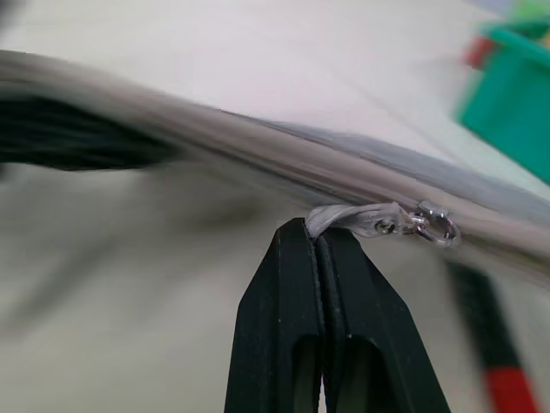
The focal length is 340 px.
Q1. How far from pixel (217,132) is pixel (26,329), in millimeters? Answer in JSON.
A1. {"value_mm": 112}

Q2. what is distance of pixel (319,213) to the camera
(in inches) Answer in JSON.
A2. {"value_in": 3}

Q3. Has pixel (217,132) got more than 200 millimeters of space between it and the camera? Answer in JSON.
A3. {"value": false}

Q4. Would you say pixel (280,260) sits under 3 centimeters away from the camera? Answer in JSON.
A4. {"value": false}

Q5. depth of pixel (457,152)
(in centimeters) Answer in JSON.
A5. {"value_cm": 27}

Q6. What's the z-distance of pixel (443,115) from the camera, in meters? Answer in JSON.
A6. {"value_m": 0.31}

